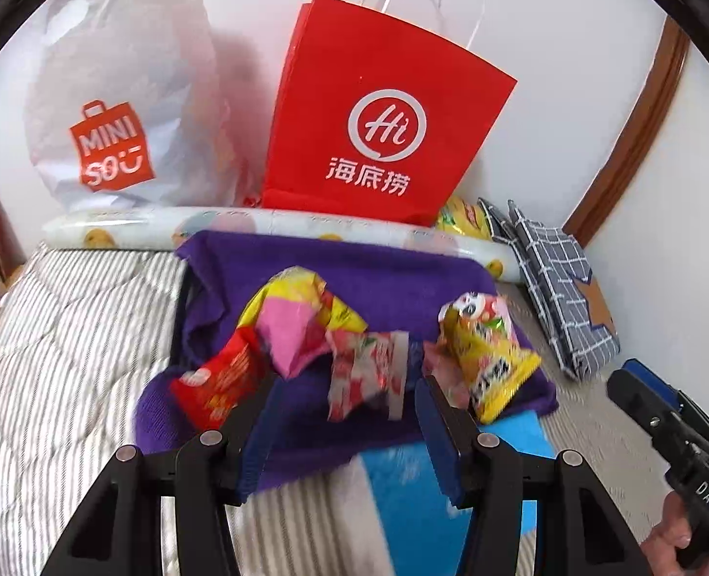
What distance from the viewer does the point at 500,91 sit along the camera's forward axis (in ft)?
0.817

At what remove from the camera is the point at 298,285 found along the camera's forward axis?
0.669 ft

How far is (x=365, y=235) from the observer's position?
0.318 meters

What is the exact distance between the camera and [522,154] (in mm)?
449

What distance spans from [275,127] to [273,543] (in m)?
0.348

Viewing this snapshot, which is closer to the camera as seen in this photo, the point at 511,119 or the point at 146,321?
the point at 146,321

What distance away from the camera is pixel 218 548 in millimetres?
37

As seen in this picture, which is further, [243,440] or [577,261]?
[577,261]

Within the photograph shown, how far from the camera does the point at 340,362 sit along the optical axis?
18.8 cm

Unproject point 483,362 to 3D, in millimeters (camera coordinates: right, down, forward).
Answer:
(94, 53, 199)

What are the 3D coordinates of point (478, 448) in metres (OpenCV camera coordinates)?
(0.035, 0.044, 0.069)

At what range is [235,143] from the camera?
0.293 metres

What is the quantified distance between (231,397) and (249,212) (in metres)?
0.189

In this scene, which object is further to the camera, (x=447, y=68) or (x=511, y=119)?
(x=511, y=119)

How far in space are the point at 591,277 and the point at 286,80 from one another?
63.1cm

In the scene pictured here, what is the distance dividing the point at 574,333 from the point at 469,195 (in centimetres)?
30.2

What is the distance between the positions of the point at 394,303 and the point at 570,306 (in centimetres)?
32.0

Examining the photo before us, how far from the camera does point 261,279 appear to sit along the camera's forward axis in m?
0.276

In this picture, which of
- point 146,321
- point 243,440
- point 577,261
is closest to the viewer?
point 243,440

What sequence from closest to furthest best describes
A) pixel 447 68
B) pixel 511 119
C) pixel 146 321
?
1. pixel 146 321
2. pixel 447 68
3. pixel 511 119

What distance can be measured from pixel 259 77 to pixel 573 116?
1.783ft

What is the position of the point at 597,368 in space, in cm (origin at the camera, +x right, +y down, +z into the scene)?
(37.0, 11.5, 33.1)

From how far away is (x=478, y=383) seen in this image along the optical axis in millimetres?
199
